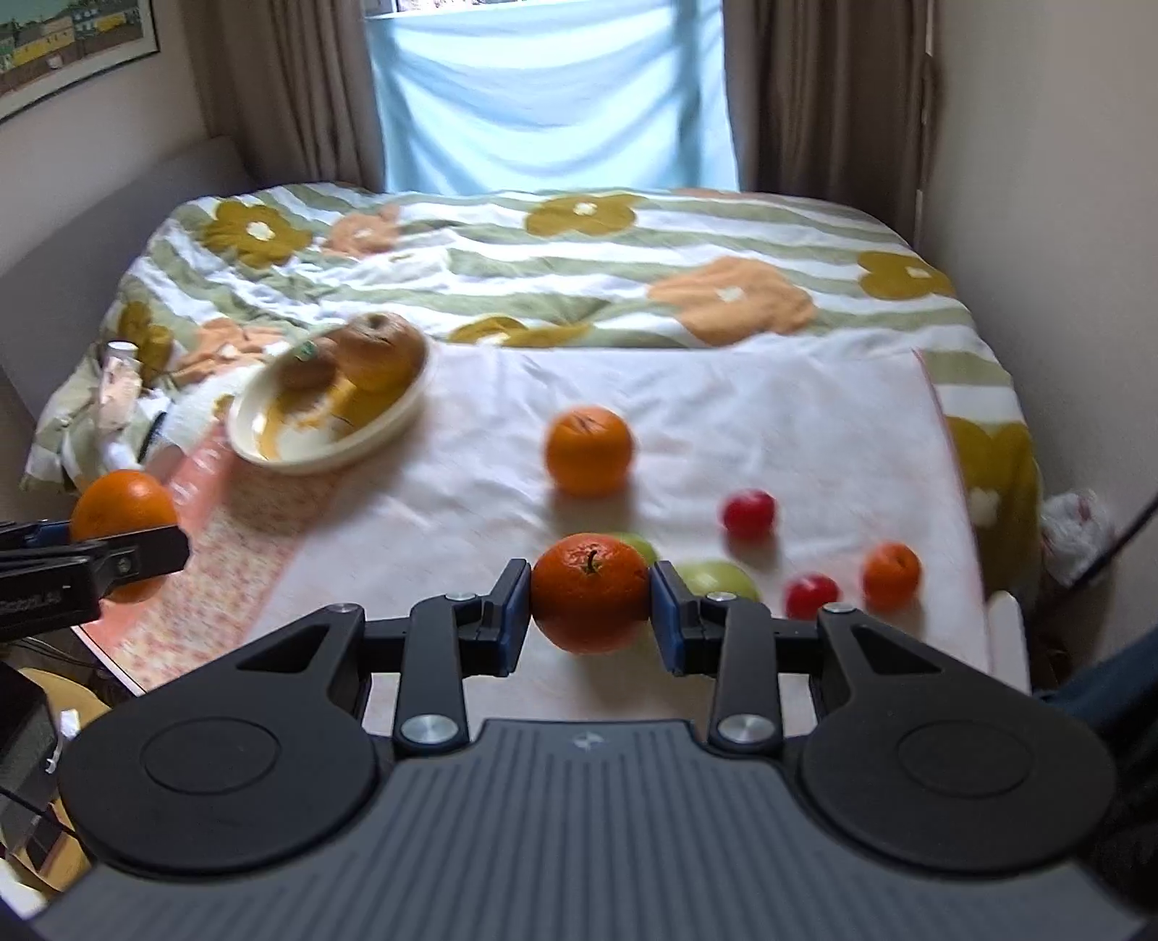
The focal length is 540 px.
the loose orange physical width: 5.7 centimetres.
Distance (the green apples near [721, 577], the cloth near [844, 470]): 15.9 centimetres.
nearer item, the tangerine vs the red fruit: The tangerine.
